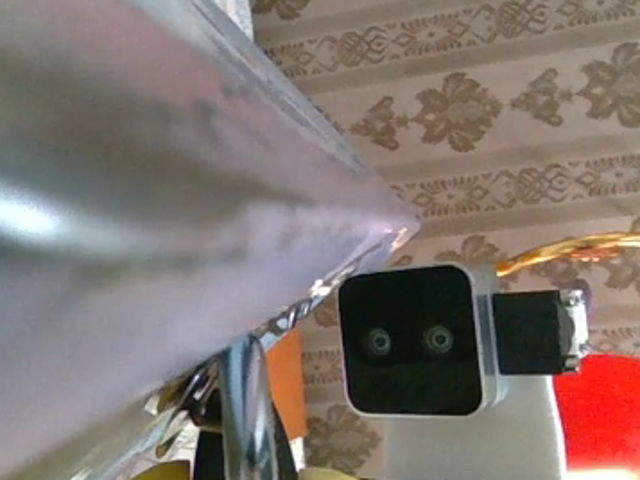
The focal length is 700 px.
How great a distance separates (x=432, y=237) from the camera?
627 millimetres

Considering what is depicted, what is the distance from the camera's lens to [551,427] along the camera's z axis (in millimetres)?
201

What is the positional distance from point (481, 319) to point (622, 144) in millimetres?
463

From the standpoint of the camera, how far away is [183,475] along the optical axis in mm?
87

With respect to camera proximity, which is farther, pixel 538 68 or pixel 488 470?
pixel 538 68

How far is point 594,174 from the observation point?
1.978 feet

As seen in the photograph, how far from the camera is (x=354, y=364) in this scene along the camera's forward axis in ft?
0.679

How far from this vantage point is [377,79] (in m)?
0.629

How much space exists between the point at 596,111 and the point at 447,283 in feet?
1.516

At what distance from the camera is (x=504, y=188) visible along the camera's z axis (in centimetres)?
61.5

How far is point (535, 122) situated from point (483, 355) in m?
0.457

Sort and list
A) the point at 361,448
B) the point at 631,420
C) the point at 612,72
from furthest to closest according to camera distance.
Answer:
the point at 361,448 → the point at 612,72 → the point at 631,420

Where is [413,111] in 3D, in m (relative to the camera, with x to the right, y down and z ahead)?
(0.080, -0.112, 0.625)

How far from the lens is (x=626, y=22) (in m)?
0.594

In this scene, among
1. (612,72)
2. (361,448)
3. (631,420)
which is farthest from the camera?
(361,448)

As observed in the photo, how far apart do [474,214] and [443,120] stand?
8.5cm

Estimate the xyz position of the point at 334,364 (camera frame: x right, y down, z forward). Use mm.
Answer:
(12, 114, 644)

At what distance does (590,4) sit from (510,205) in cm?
17.4

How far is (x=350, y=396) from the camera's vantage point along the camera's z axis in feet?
0.681

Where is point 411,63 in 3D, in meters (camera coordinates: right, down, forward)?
(0.078, -0.154, 0.624)

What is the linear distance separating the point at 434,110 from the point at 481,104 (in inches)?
1.52

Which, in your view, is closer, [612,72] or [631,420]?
[631,420]
